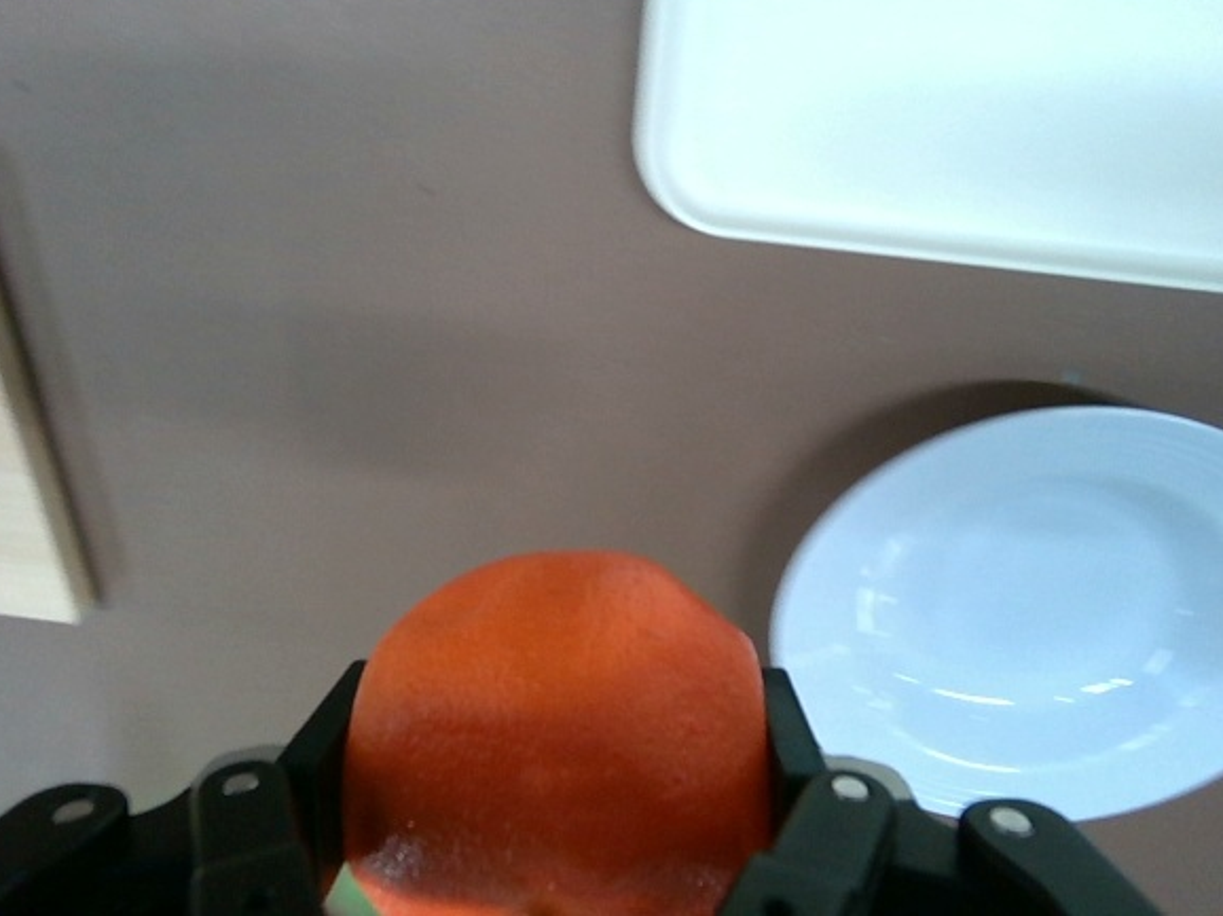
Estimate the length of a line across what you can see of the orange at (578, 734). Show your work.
Physical span ≈ 6.3 cm
Edge pixels: (350, 734), (764, 734)
Span in pixels = 764 − 350 = 414 px
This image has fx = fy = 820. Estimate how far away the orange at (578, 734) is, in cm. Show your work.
Depth = focal length × physical span ÷ span in pixels = 820 × 6.3 ÷ 414 = 12.5 cm
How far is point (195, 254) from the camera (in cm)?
34.4
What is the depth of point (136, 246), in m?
0.346
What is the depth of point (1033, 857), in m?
0.096
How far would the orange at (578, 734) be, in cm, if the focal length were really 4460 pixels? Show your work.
Depth = focal length × physical span ÷ span in pixels = 4460 × 6.3 ÷ 414 = 67.9 cm
